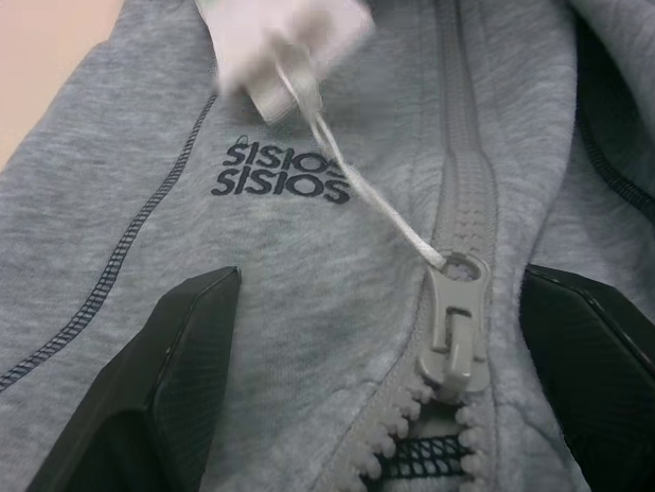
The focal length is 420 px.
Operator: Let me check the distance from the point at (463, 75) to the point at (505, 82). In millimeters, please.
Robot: Approximately 16mm
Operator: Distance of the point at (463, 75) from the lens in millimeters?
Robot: Approximately 131mm
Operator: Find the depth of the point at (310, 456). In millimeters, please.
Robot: Approximately 73mm
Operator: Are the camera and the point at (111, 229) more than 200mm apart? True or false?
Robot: False
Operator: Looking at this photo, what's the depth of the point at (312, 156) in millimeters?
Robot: Approximately 117mm
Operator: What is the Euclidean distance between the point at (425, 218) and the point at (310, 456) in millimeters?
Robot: Approximately 57mm
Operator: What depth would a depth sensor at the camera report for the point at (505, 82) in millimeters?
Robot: Approximately 119mm
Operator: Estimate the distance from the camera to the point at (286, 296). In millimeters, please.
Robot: Approximately 97mm
